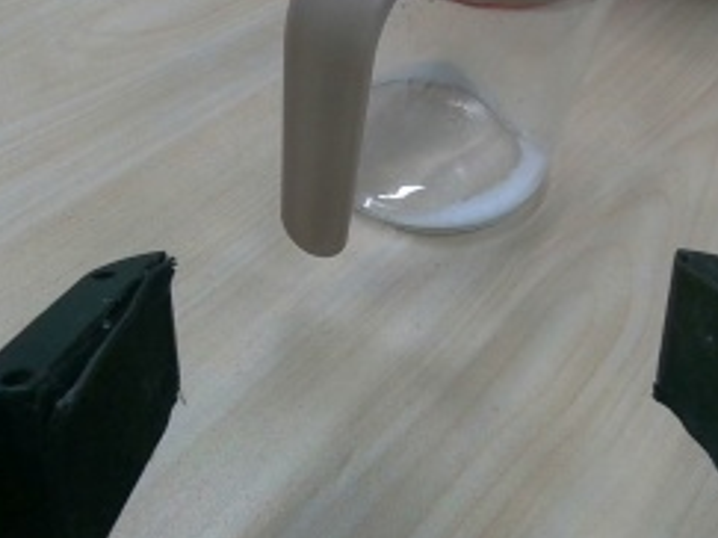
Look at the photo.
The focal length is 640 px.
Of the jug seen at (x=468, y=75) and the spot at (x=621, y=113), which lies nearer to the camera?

The jug seen at (x=468, y=75) sits closer.

